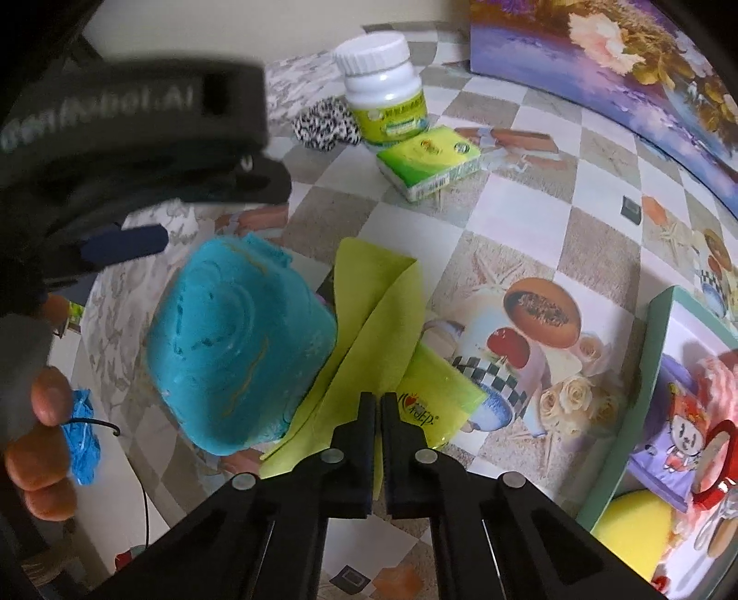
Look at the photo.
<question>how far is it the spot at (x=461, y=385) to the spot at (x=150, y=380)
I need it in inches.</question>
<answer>11.1 inches.</answer>
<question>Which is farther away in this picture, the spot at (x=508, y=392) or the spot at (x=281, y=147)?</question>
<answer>The spot at (x=281, y=147).</answer>
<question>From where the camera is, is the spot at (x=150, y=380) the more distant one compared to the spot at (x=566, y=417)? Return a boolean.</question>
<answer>True</answer>
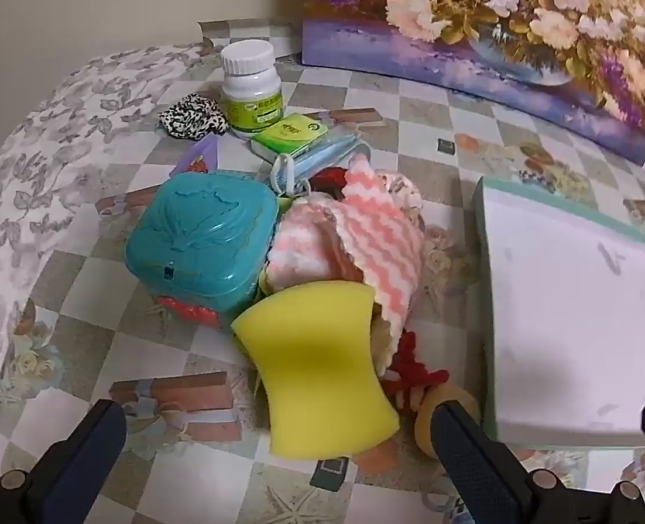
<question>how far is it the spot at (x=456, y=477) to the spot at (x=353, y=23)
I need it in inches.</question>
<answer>20.0 inches.</answer>
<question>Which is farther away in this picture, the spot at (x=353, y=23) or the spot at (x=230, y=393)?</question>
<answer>The spot at (x=353, y=23).</answer>
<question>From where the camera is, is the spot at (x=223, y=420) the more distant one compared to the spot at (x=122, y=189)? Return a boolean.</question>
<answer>False</answer>
